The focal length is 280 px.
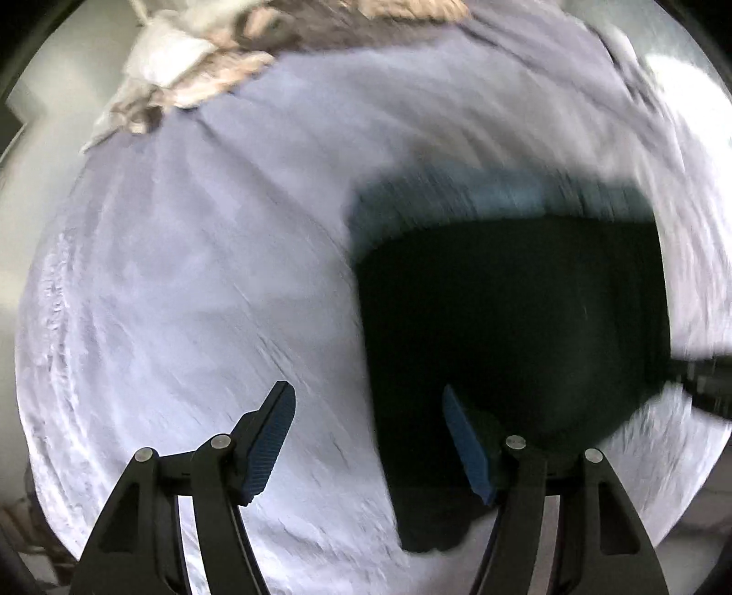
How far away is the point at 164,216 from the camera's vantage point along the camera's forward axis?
10.05 inches

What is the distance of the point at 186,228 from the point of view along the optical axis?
0.24 metres

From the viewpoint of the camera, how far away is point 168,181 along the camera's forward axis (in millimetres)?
270

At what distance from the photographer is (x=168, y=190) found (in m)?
0.27

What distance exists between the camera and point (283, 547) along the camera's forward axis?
162mm

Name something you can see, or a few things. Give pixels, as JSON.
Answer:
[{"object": "pants", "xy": [503, 330]}]

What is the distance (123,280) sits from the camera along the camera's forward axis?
0.25 m
